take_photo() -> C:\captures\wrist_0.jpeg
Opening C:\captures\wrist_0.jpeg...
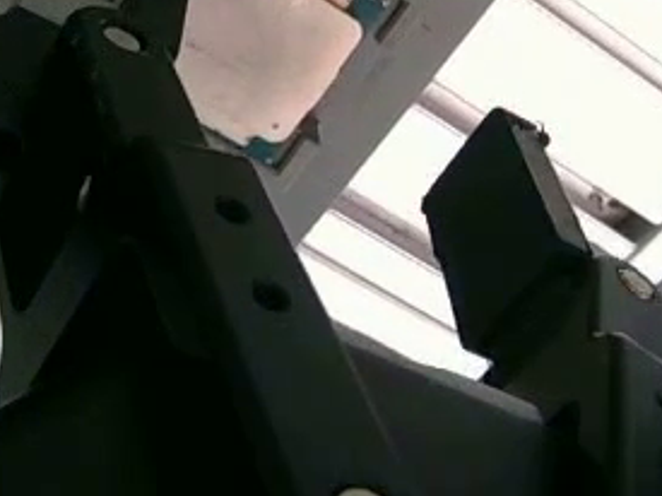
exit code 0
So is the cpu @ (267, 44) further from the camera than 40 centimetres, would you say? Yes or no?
no
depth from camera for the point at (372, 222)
roughly 27.6 centimetres
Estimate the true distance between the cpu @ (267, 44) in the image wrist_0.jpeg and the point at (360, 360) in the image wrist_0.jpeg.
roughly 14.1 centimetres
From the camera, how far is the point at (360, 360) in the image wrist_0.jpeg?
roughly 9.1 centimetres
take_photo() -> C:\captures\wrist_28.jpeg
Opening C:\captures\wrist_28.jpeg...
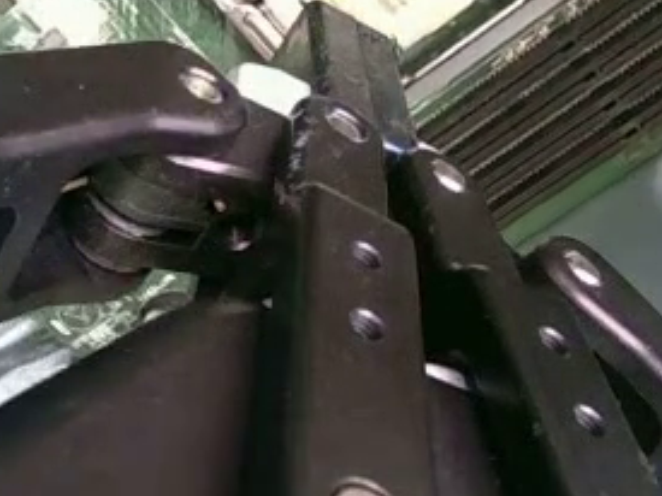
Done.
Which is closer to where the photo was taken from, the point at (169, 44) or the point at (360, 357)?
the point at (360, 357)
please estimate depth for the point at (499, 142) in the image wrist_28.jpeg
roughly 24.9 centimetres
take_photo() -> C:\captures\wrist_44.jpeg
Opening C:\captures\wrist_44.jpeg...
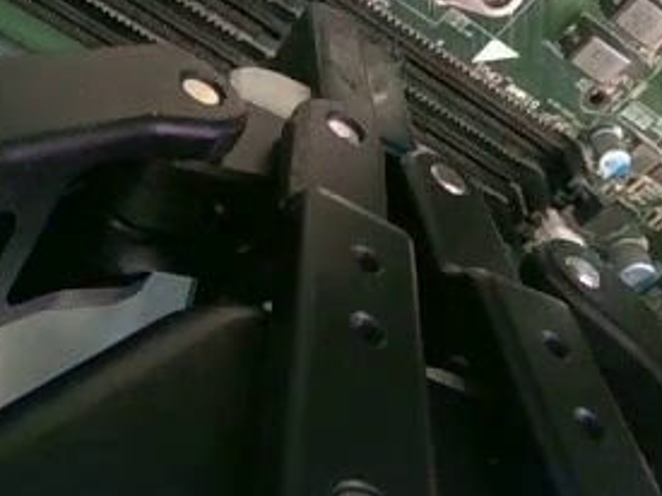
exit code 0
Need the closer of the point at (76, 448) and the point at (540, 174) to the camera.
the point at (76, 448)
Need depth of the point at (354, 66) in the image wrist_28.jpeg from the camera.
roughly 15.4 centimetres
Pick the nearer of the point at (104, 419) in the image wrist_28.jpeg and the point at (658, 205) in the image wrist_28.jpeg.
the point at (104, 419) in the image wrist_28.jpeg
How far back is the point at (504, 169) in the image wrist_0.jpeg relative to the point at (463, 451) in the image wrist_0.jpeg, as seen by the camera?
roughly 5.8 centimetres
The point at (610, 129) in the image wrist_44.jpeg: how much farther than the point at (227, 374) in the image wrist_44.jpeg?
roughly 11.1 centimetres
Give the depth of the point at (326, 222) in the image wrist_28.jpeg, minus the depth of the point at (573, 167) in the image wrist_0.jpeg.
-16.9 centimetres
